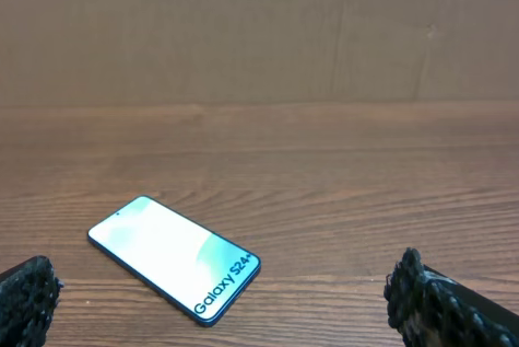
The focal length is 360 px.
fingertips to the phone at column 190, row 264 along approach axis (centimetres) = 16
the phone at column 190, row 264 offset from gripper (L/R) (centimetres) = left 3
